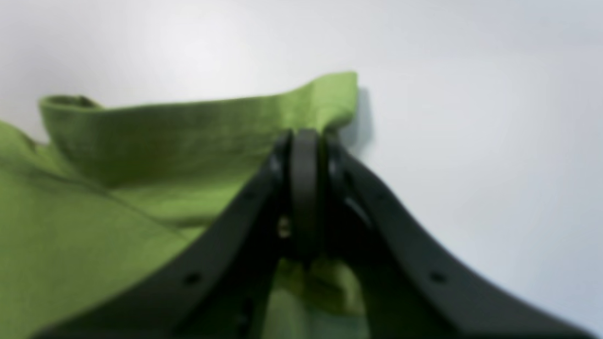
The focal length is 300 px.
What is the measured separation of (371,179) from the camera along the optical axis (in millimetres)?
89

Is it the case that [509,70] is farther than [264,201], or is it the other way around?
[509,70]

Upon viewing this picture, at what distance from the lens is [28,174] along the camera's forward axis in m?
0.148

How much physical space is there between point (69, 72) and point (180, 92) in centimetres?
6.0

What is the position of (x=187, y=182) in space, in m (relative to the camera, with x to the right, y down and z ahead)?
(-0.052, 0.006, 0.142)

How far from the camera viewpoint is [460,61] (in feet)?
0.428

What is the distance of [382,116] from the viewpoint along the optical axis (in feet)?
0.443

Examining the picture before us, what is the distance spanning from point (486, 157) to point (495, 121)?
16 millimetres

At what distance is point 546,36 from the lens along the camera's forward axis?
0.126 m

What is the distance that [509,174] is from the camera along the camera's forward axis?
0.123 metres

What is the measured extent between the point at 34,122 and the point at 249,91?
0.109m

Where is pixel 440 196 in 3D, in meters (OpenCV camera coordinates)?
(0.060, 0.012, 0.127)

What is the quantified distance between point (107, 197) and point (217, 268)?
0.367 ft

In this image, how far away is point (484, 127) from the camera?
12.6 cm

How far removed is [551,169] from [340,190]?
0.098 m

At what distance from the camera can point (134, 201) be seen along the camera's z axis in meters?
0.144

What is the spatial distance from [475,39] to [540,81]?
0.107ft

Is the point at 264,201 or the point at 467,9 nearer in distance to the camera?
the point at 264,201

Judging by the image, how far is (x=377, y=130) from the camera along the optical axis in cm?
13.5

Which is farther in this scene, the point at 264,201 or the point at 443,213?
the point at 443,213

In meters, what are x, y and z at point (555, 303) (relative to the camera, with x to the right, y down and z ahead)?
(0.106, 0.056, 0.118)
